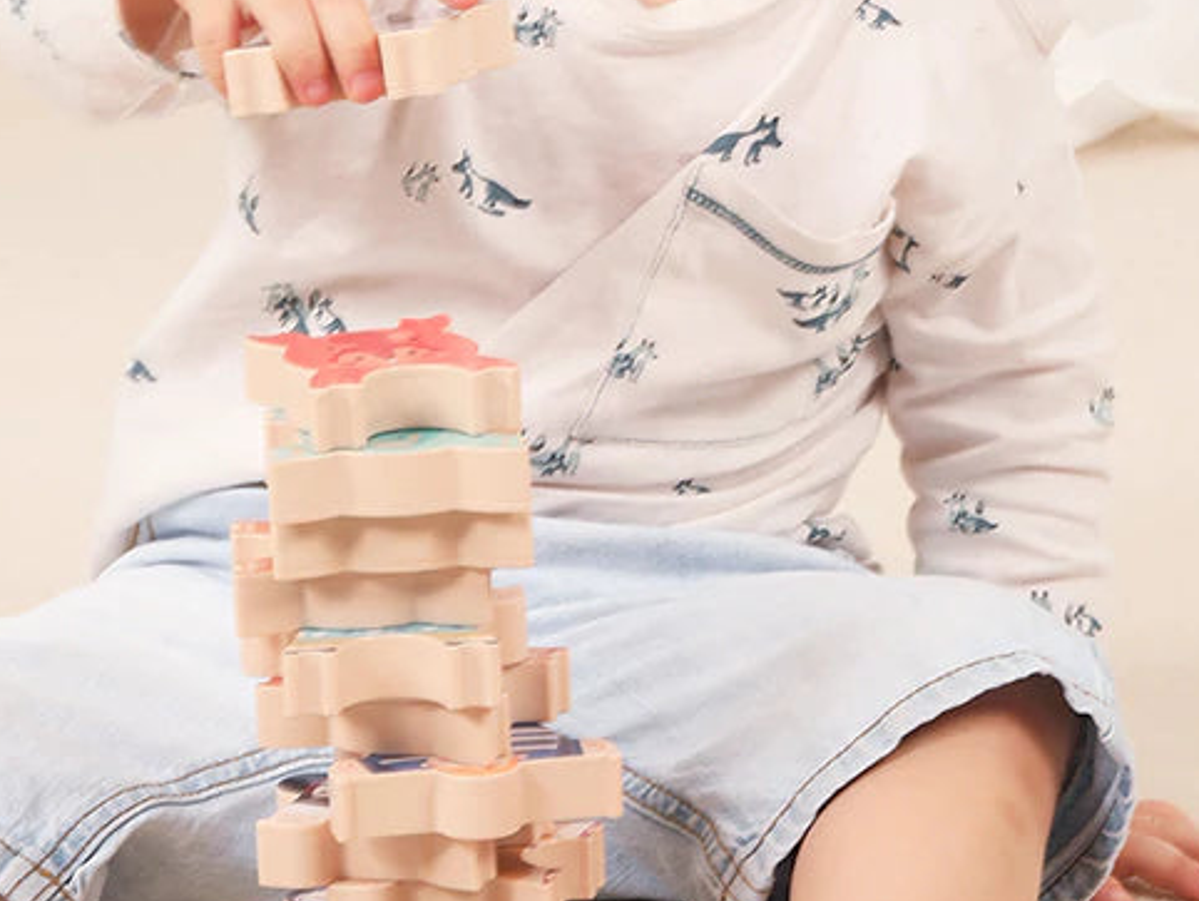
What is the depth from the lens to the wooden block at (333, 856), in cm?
143.7
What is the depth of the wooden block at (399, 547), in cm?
142.5
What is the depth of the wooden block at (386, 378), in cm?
143.0
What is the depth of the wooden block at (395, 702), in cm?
143.9
